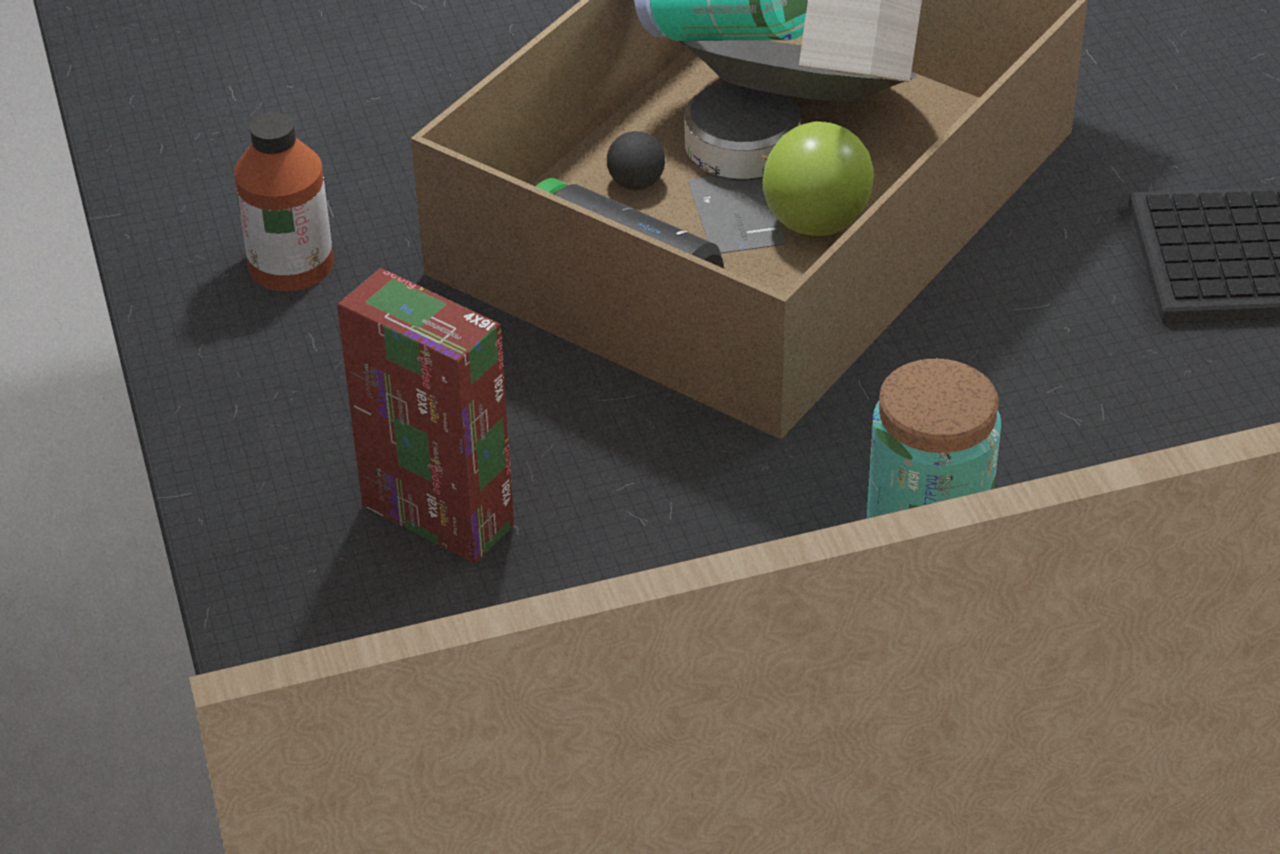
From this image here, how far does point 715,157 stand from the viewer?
1901 mm

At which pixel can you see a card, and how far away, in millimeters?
(735, 213), 1887 millimeters

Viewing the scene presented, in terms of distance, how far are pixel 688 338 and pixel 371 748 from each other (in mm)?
488

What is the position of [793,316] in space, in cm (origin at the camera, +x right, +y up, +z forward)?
(9.7, 7.0, 165.9)

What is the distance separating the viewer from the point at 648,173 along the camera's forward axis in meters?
1.884

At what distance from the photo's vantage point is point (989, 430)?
1533mm

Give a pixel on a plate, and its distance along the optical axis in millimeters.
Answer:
(783, 76), 1853 millimeters

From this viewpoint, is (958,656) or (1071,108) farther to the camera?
(1071,108)

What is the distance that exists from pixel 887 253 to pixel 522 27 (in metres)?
0.454

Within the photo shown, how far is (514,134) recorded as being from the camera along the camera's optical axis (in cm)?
186.8

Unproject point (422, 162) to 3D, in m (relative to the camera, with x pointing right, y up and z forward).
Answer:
(-0.148, 0.179, 1.775)

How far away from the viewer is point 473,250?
1.799 m

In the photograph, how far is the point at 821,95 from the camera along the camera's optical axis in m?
1.876

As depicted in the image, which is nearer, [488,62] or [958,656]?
[958,656]

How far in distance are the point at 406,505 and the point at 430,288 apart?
237 mm

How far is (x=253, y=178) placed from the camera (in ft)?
5.843

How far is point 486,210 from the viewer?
176.4cm

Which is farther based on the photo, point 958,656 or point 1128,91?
point 1128,91

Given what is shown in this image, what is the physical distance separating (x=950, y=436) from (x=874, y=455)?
0.202 ft
